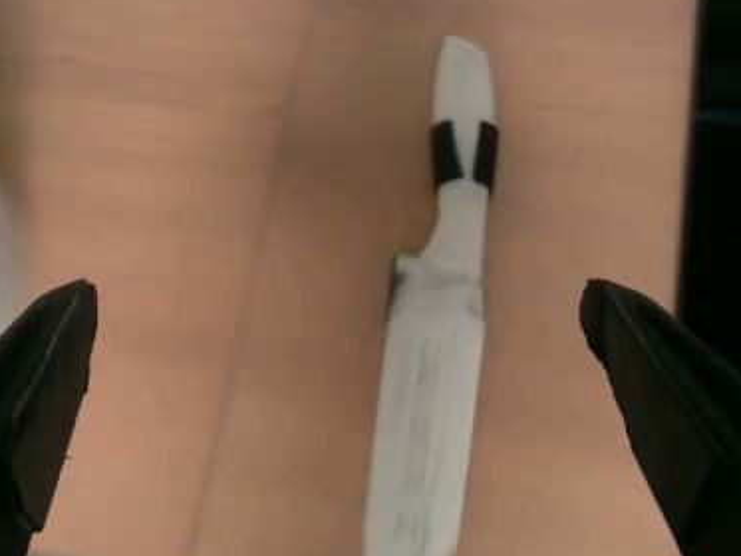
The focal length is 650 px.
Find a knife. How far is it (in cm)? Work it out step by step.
Position in the image: (438, 354)
Opposite edges: (385, 328), (484, 339)
Size in the image = sqrt((484 - 385)**2 + (339 - 328)**2) = 100 px
Real size ~ 4.6 cm
Depth = focal length * real size / size in the image = 650 * 4.6 / 100 = 29.9 cm
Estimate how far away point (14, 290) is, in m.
0.34
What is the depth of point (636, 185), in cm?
32.5
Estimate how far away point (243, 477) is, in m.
0.31
